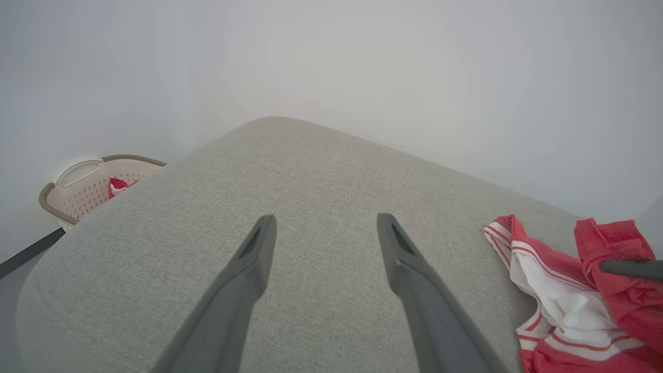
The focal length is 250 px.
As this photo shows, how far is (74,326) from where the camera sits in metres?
0.177

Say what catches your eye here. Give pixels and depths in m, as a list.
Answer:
- garment [549,289]: 0.235 m

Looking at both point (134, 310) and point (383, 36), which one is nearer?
point (134, 310)

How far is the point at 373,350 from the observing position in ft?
0.670

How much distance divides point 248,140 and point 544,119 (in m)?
0.668

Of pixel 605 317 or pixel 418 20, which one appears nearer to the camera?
pixel 605 317

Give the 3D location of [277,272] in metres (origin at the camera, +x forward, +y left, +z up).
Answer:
(0.236, 0.049, -0.088)

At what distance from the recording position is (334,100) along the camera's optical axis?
2.258 ft

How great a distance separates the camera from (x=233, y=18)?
0.655m

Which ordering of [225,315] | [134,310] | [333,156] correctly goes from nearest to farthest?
[225,315]
[134,310]
[333,156]

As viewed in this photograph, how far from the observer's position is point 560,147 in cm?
60.6

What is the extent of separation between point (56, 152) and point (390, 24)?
78.7cm

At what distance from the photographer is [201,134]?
869 millimetres

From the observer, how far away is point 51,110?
1.580ft

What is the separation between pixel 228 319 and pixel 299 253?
0.654 ft

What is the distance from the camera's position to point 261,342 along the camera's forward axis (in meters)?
0.193

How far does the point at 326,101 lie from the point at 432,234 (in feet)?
1.630

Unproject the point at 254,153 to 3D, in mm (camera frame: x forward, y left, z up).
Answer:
(390, 116, 39)
